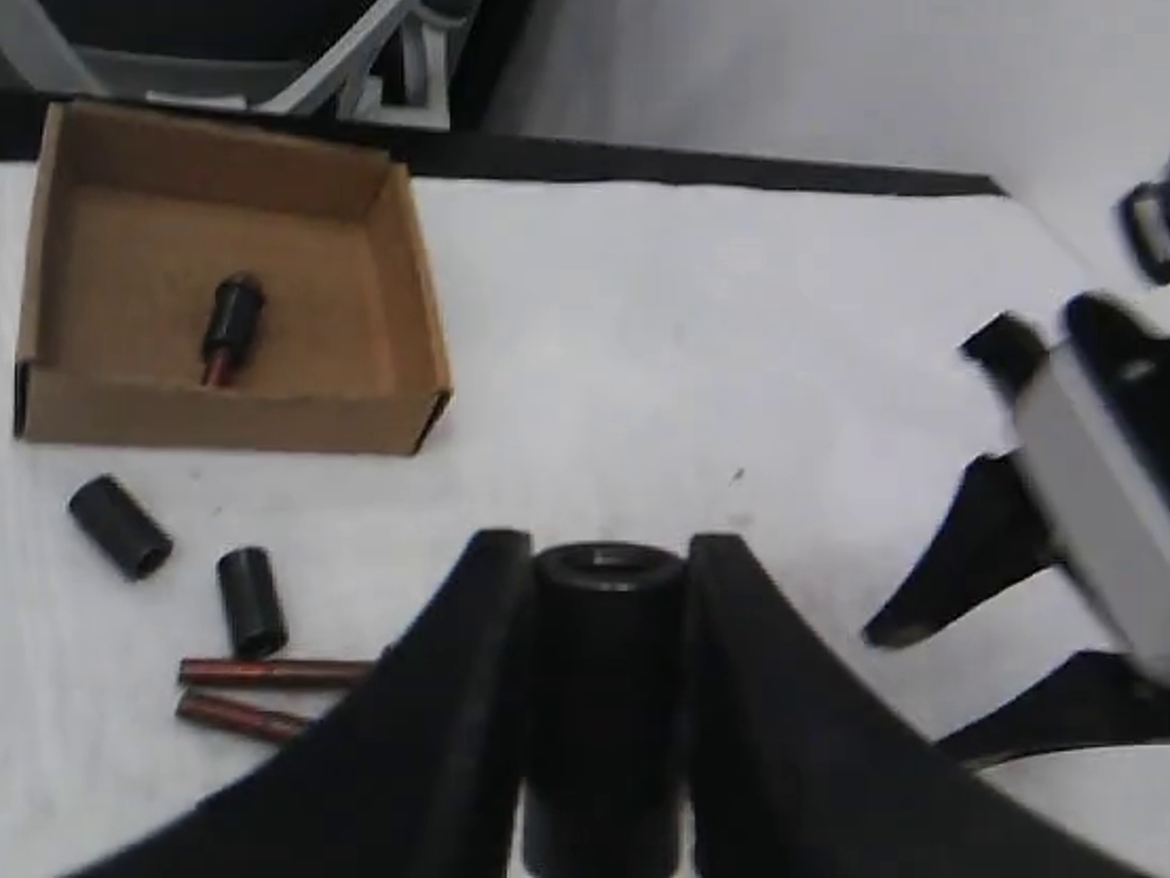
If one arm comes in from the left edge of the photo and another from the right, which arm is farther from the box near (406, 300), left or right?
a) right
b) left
a
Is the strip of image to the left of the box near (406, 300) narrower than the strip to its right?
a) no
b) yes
b
